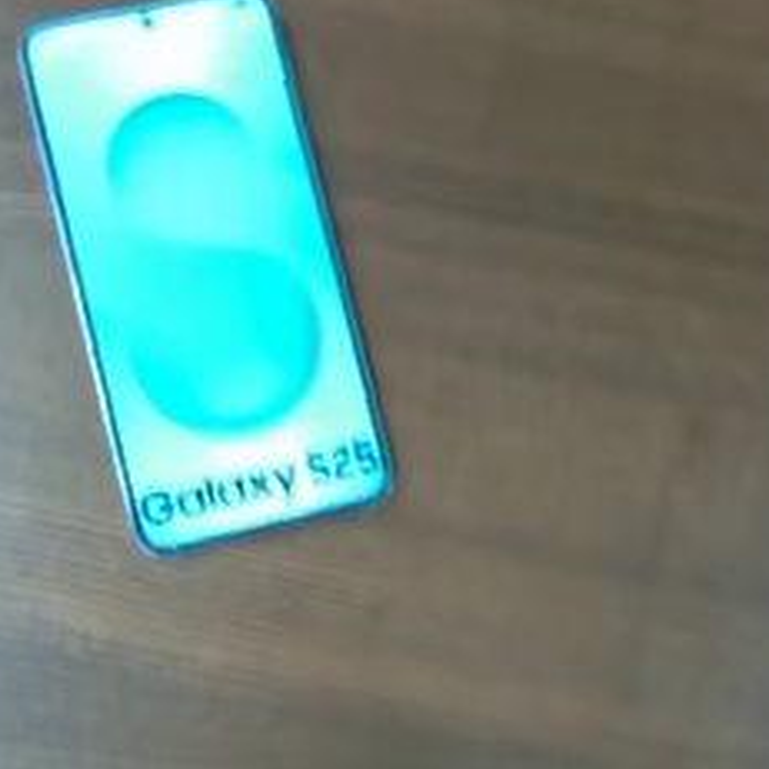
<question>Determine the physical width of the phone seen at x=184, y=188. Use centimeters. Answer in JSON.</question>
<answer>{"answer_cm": 7.0}</answer>
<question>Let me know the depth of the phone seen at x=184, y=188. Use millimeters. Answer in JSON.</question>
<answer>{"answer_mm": 290}</answer>
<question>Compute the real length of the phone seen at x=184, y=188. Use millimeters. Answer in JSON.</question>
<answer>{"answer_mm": 145}</answer>
